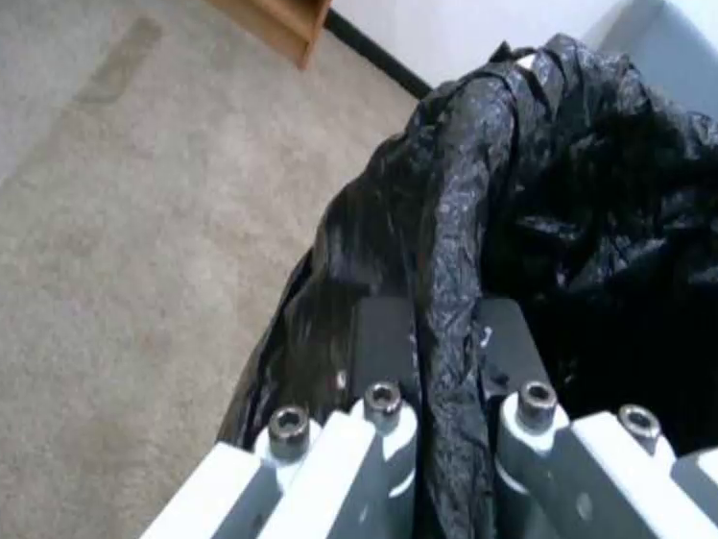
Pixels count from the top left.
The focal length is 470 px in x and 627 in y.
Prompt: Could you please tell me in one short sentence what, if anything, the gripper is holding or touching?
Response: The gripper's fingers are on either side of the rim of a black plastic bag.

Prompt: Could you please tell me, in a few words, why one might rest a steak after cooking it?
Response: To help it keep its juices

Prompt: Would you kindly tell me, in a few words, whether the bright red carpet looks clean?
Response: The carpet is beige, with a darker mark.

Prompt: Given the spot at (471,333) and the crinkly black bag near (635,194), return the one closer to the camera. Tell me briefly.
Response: Should be the spot at (471,333).

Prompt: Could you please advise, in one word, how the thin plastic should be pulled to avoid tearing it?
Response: Gently

